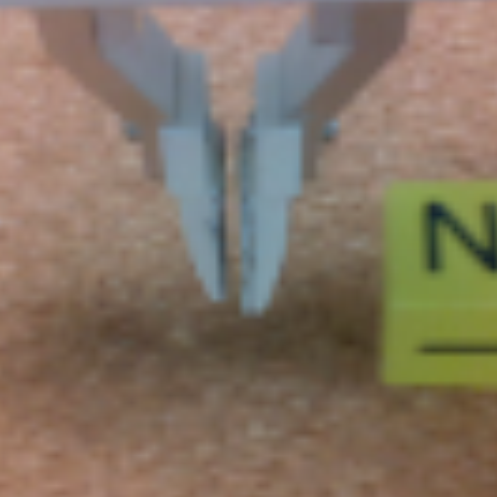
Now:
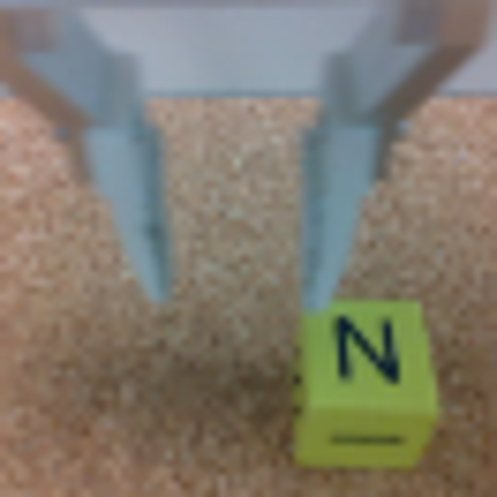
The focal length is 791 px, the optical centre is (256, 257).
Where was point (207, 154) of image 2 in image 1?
out of view
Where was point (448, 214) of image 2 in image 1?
out of view
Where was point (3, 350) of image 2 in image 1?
out of view
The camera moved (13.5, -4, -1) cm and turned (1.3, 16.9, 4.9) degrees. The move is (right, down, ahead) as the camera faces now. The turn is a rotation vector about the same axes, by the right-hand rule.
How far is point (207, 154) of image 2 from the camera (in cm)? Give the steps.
Same point in image 1: out of view, so can't triangulate
Depth by eye ≈ 30.7 cm
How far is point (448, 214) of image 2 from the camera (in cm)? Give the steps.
Same point in image 1: out of view, so can't triangulate
Depth by eye ≈ 29.5 cm
